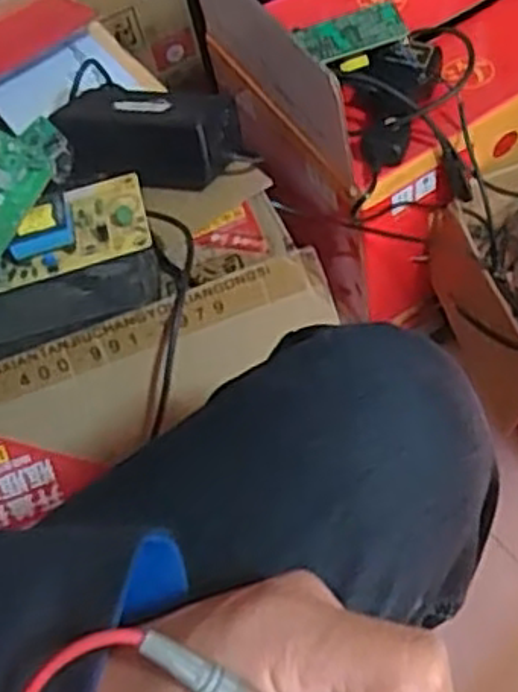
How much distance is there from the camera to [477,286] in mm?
802

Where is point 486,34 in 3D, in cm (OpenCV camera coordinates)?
(24.7, -33.9, 88.2)

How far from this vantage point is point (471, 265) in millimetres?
808

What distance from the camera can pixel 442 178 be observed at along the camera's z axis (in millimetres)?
821

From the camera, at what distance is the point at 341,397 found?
349mm

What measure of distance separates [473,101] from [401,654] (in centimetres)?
65.4

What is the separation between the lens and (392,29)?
0.772 meters

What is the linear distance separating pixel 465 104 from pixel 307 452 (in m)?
0.558

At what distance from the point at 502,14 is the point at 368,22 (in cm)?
20.1

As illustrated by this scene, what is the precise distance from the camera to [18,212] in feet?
2.066

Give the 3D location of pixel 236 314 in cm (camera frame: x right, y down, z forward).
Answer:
(-1.5, -2.6, 63.4)

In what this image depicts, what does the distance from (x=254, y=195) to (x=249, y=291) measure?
0.493ft

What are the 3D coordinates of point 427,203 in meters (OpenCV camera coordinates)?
(0.168, -0.142, 0.840)

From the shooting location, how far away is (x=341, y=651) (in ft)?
0.867

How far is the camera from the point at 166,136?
0.718 m

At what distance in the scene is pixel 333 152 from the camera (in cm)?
76.8
